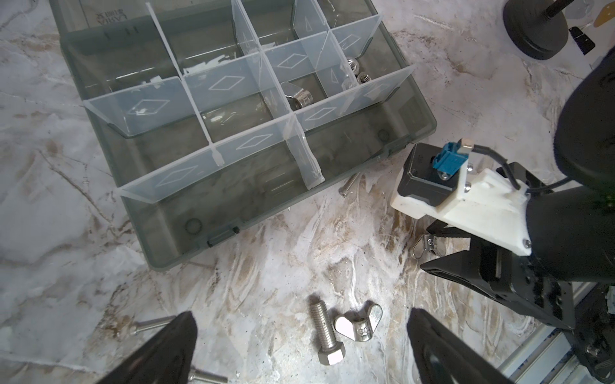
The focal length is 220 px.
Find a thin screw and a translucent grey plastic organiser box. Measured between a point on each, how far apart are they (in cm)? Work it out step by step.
Thin screw: pixel (317, 308), depth ≈ 21.2 cm
Translucent grey plastic organiser box: pixel (174, 99), depth ≈ 19.9 cm
Difference across the image ≈ 22.8 cm
Depth difference = 21.2 - 19.9 = 1.3 cm
Distance = sqrt(difference across the image^2 + depth difference^2) = sqrt(22.8^2 + 1.3^2) = 22.8 cm
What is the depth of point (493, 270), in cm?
16.1
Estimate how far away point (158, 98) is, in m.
0.191
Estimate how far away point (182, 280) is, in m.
0.206
